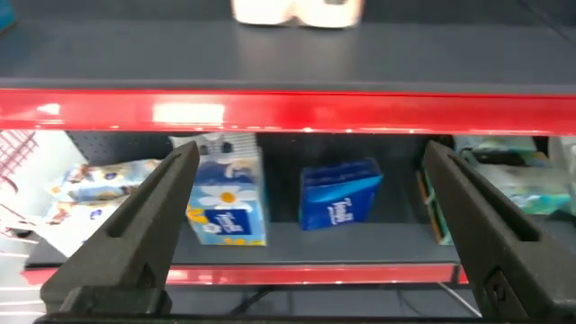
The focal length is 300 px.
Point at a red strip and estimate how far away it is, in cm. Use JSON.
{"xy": [288, 108], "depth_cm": 28.2}
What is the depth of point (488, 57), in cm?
32.1
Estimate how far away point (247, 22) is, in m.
0.364
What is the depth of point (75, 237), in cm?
56.1
